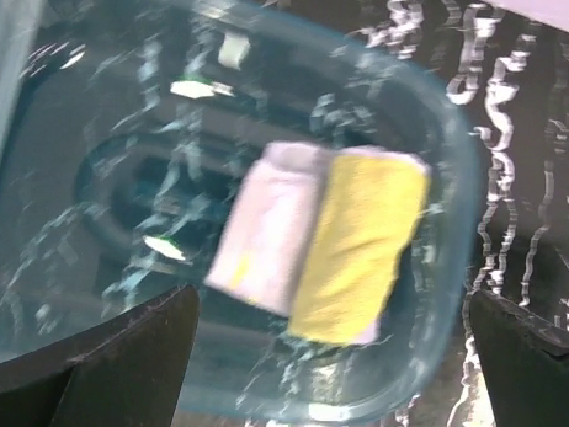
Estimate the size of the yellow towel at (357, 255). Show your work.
Real size ≈ 13.4 cm
Edges: (333, 342), (386, 152)
Size in pixels = √((386 − 333)² + (342 − 152)²) = 197 px
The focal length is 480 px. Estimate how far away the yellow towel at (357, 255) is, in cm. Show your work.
Distance from the camera = focal length × real size / size in pixels = 480 × 13.4 / 197 = 32.6 cm
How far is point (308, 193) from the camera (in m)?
0.35
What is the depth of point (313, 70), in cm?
39.0
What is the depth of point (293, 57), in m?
0.39
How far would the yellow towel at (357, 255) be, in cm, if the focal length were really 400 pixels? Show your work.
Distance from the camera = focal length × real size / size in pixels = 400 × 13.4 / 197 = 27.2 cm
